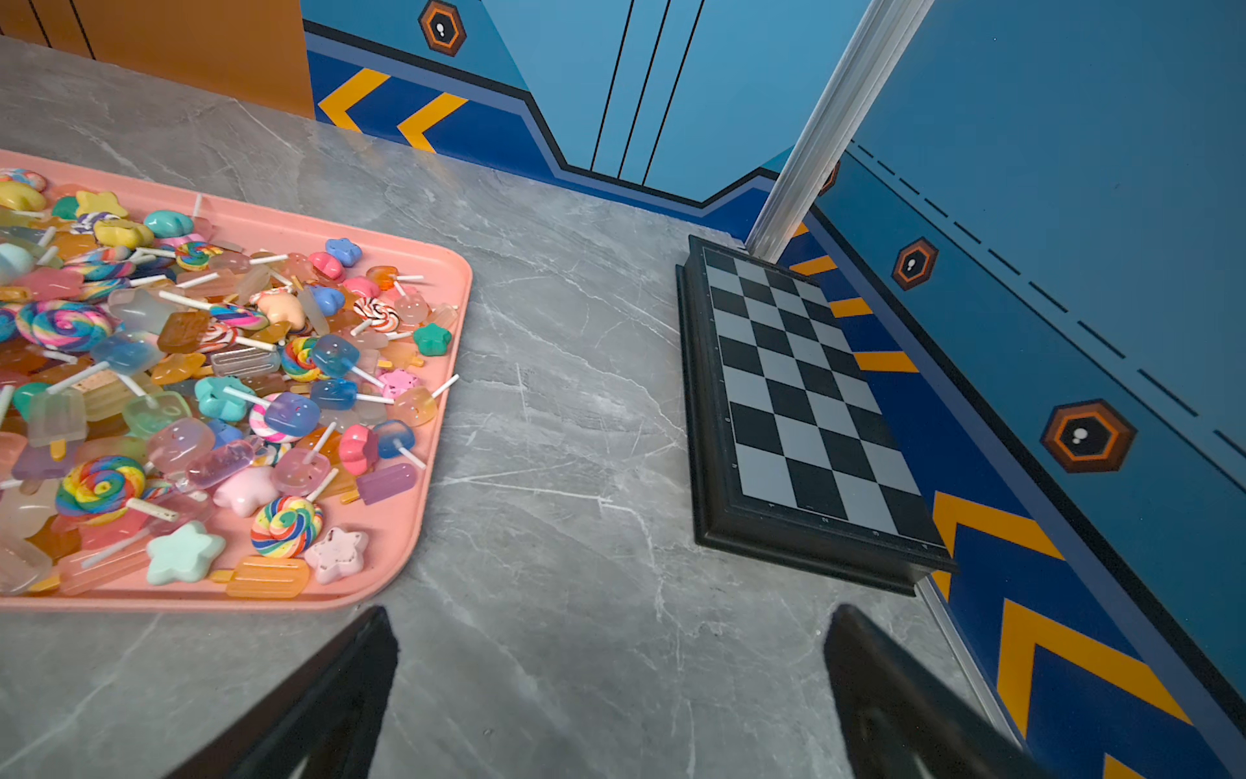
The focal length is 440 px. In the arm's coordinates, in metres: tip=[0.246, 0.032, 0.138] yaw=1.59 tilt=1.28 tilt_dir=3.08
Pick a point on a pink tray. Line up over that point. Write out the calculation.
Pink tray: pixel (257, 228)
Spot straight below the gripper: (525, 742)
Offset right in the image ≈ -0.246 m
Offset up in the image ≈ 0.275 m
Image right, in the arm's axes = (cos(yaw), sin(yaw)) = (cos(1.59), sin(1.59)) = (-0.019, 1.000)
Image up, in the arm's axes = (-sin(yaw), cos(yaw)) = (-1.000, -0.019)
Move = offset right * image right + offset up * image up = -0.246 * (-0.019, 1.000) + 0.275 * (-1.000, -0.019) = (-0.270, -0.251) m
New position = tip + move = (0.246, 0.032) + (-0.270, -0.251) = (-0.024, -0.219) m
Length of the move = sqrt((-0.270)^2 + (-0.251)^2) = 0.369 m
Lined up already (within 0.02 m)? 0.369 >= 0.02, so no
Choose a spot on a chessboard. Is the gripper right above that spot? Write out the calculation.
Chessboard: pixel (806, 496)
Spot straight below the gripper: (525, 742)
Offset right in the image ≈ 0.150 m
Offset up in the image ≈ 0.115 m
Image right, in the arm's axes = (cos(yaw), sin(yaw)) = (cos(1.59), sin(1.59)) = (-0.019, 1.000)
Image up, in the arm's axes = (-sin(yaw), cos(yaw)) = (-1.000, -0.019)
Move = offset right * image right + offset up * image up = 0.150 * (-0.019, 1.000) + 0.115 * (-1.000, -0.019) = (-0.118, 0.148) m
New position = tip + move = (0.246, 0.032) + (-0.118, 0.148) = (0.128, 0.180) m
Length of the move = sqrt((-0.118)^2 + 0.148^2) = 0.189 m
Lined up (within 0.02 m)? 0.189 >= 0.02, so no
